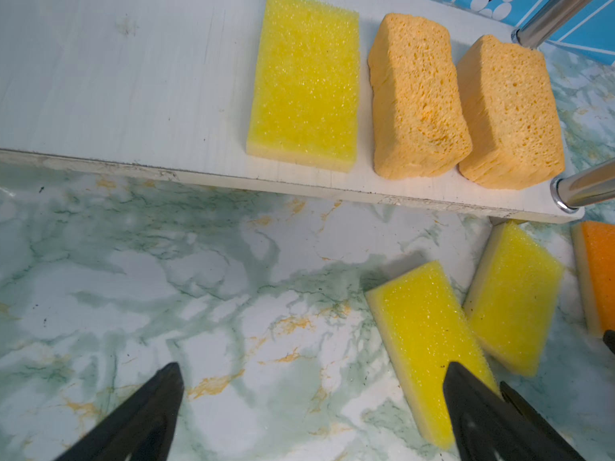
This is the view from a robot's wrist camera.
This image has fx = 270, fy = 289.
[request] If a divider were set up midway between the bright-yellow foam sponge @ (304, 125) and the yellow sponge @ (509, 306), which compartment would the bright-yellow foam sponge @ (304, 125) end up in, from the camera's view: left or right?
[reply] Left
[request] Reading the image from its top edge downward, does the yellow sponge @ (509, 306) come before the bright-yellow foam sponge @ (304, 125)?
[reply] No
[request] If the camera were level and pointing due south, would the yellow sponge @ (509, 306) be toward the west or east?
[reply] West
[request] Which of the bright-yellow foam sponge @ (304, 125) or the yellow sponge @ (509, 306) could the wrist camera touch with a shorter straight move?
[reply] The bright-yellow foam sponge
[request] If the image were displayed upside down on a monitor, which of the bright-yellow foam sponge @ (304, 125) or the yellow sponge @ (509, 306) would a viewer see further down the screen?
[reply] The bright-yellow foam sponge
